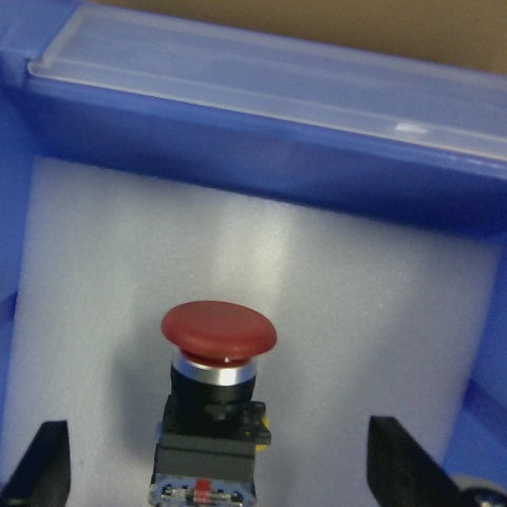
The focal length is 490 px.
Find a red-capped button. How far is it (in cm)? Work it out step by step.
Pixel: (218, 333)
Opposite edges: (161, 324), (275, 342)
Size in pixels = √((275 − 161)² + (342 − 324)²) = 115 px
Physical size ≈ 4.1 cm
Distance = focal length × physical size / size in pixels = 490 × 4.1 / 115 = 17.5 cm
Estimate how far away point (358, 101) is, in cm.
14.9
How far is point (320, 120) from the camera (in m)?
0.145
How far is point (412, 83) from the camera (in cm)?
15.5
